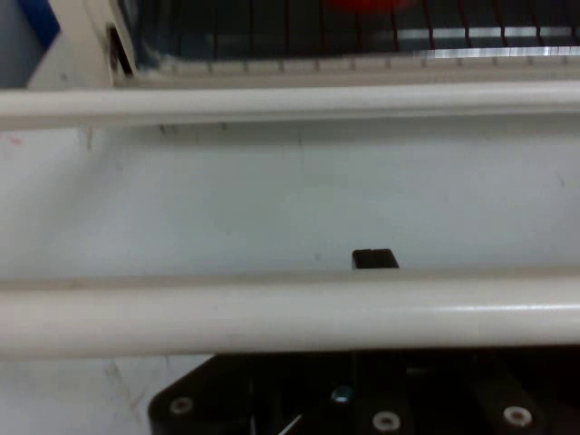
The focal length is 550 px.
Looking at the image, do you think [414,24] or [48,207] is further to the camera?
[414,24]

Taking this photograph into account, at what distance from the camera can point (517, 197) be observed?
0.35 m

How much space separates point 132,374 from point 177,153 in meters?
0.15

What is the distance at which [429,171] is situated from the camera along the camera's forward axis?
36.2 centimetres

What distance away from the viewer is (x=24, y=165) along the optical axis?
369 millimetres

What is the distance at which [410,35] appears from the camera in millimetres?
427

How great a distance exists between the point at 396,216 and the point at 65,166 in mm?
220

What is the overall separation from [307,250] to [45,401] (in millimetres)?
165

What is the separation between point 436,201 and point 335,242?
7.1 cm

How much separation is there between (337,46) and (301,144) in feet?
0.32

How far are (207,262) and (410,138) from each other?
16.1 cm

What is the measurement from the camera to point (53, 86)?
0.41m

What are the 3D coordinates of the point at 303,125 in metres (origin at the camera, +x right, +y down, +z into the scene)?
(0.009, -0.064, 0.383)

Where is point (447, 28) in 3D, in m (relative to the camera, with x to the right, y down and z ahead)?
(0.122, -0.147, 0.431)

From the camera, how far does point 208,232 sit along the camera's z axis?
34.2 centimetres

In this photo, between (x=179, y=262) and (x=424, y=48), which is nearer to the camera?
(x=179, y=262)

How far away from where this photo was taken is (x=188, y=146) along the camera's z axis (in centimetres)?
37.5

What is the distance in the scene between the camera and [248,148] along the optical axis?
37.4 centimetres

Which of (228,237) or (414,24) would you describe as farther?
(414,24)

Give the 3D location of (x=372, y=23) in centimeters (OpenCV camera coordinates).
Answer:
(6.5, -15.3, 43.5)

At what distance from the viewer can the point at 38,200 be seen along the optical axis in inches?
13.98
